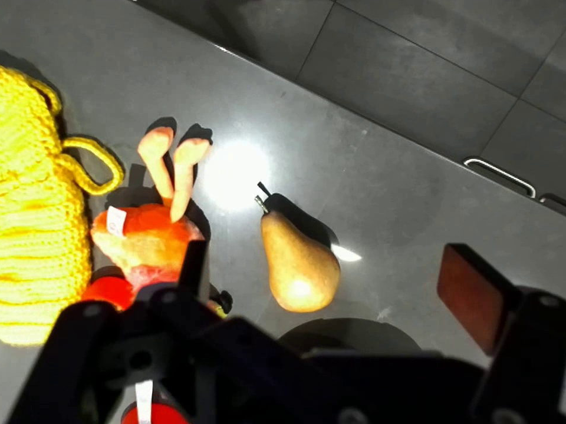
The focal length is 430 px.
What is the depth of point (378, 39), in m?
1.24
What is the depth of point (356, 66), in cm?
126.5
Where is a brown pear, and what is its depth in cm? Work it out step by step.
Location: (303, 264)
Edges: (268, 265), (334, 255)
Size in the image = √((334 - 268)² + (265 - 255)²) = 67 px
True size ≈ 6.1 cm
Depth = focal length · true size / size in the image = 430 · 6.1 / 67 = 39.1 cm
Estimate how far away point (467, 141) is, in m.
1.33
